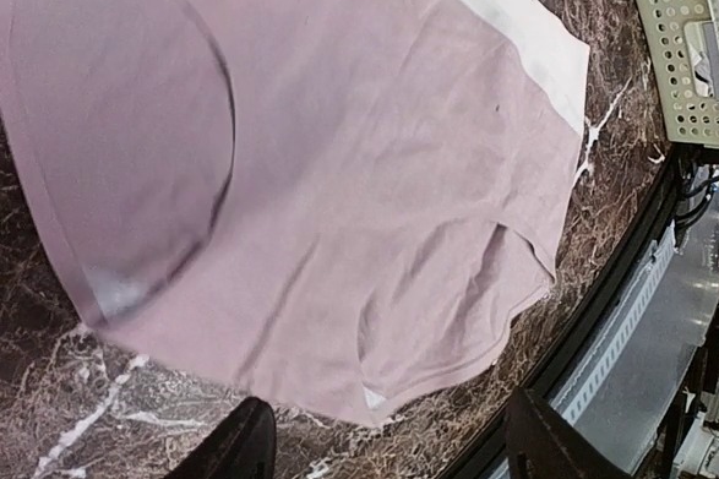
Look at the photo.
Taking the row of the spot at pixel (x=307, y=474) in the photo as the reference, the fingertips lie above it.
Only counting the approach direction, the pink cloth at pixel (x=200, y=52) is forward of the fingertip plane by 8.7 centimeters.
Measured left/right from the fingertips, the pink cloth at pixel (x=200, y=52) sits 7.0 centimeters to the left.
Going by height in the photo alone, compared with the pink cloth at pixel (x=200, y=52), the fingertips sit lower.
